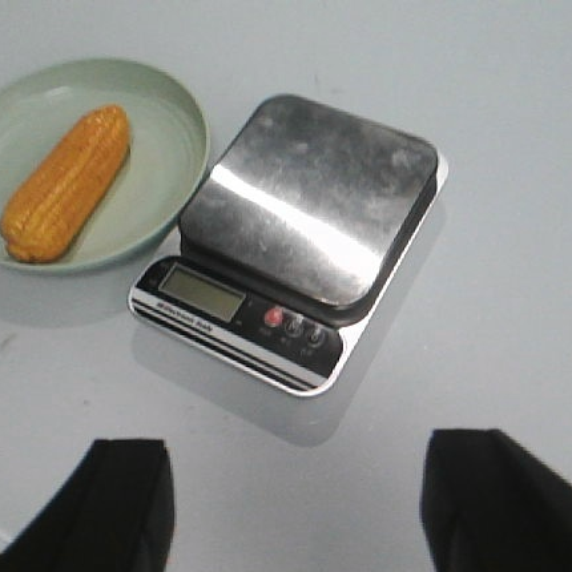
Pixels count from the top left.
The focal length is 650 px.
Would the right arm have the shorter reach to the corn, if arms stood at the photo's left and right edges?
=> No.
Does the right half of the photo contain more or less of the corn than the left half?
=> Less.
